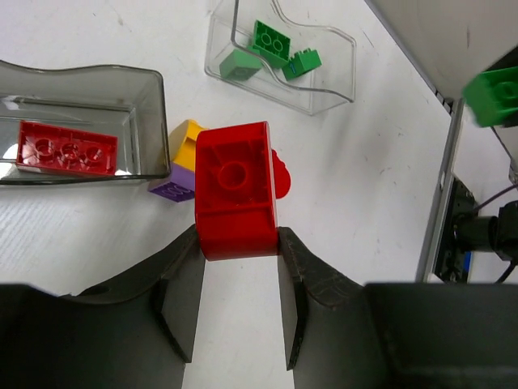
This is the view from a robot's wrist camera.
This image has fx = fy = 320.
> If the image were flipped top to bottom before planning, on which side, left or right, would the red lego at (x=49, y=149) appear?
Left.
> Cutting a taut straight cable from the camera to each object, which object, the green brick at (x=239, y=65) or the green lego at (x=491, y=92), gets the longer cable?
The green brick.
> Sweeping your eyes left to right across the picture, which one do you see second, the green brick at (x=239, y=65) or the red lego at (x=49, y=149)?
The green brick.
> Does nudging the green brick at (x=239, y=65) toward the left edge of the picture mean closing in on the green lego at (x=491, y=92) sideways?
No.
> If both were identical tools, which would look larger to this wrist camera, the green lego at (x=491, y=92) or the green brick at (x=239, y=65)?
The green lego.
